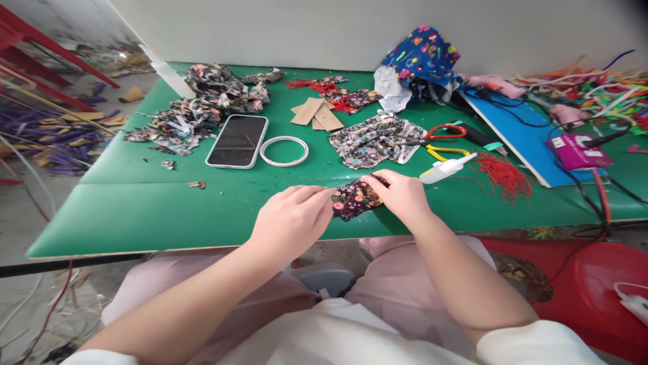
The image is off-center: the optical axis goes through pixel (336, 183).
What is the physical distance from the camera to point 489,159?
0.340 metres

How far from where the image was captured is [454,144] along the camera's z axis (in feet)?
1.164

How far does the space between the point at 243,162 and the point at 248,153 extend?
23 mm

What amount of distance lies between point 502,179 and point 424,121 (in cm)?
23.1

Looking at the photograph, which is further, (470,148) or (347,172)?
(470,148)

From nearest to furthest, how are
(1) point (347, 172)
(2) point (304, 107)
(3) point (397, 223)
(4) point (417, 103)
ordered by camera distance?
(3) point (397, 223), (1) point (347, 172), (2) point (304, 107), (4) point (417, 103)

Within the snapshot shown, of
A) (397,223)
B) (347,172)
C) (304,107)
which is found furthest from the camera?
(304,107)

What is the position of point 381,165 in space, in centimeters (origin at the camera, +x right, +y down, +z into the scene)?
(8.7, -4.6, 30.6)

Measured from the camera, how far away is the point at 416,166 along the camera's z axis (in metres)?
0.317

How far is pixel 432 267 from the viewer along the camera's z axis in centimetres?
21.9

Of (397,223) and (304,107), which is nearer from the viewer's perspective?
(397,223)

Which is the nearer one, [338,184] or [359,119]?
[338,184]

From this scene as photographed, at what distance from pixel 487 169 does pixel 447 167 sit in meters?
0.165

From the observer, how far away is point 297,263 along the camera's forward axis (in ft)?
2.721

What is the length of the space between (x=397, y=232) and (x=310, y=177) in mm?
185

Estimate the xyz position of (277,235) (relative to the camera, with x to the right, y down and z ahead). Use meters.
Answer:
(-0.055, 0.065, 0.149)

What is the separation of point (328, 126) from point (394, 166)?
6.91 inches

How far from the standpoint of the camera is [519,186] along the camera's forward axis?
313 mm

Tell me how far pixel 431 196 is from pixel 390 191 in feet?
0.381

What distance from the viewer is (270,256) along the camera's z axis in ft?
0.487

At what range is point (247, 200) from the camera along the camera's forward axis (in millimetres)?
247

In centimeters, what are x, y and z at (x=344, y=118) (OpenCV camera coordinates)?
(1.9, -19.1, 35.7)

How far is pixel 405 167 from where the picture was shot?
0.313 m
